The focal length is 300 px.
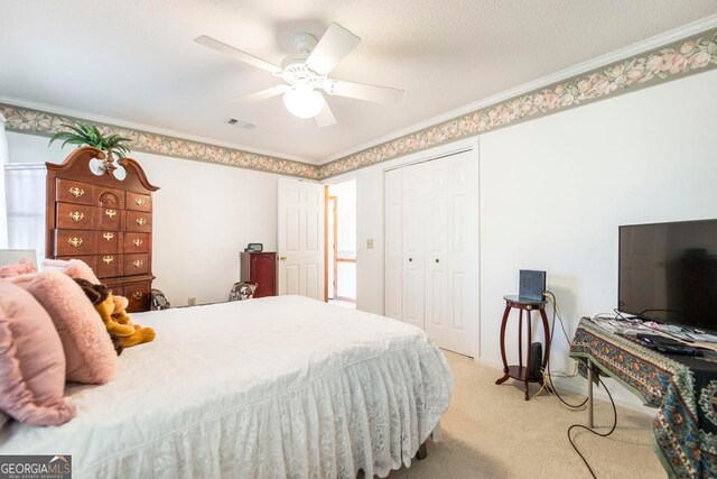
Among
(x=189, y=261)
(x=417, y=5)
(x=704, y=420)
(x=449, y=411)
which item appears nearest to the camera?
(x=704, y=420)

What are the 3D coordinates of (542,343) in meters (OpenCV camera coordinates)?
(1.55, 0.87, 2.55)

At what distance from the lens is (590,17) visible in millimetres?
1815

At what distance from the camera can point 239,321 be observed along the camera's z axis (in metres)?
1.80

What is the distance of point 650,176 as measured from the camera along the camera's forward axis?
80.2 inches

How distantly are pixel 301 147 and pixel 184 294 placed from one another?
2.45 m

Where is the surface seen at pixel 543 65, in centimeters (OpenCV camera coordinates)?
(141, -132, 231)

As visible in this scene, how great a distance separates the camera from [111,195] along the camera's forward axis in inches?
105

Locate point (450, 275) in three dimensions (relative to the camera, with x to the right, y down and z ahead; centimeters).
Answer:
(99, 38, 326)

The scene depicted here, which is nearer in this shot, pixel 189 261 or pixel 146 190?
pixel 146 190

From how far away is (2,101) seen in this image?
2.75m

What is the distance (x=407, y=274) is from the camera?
3721mm

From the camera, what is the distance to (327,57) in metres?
1.66

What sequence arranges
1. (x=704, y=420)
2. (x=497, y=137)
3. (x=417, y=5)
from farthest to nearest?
1. (x=497, y=137)
2. (x=417, y=5)
3. (x=704, y=420)

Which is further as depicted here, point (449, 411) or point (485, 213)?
point (485, 213)

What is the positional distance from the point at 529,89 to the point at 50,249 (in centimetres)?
402

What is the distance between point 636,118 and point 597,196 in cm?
56

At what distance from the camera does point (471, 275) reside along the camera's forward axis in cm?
304

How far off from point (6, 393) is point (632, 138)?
3.26 meters

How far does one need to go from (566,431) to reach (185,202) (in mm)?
4226

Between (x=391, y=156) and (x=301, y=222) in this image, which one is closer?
(x=391, y=156)

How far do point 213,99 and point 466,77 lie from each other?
2262mm

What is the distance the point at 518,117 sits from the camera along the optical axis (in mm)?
2697
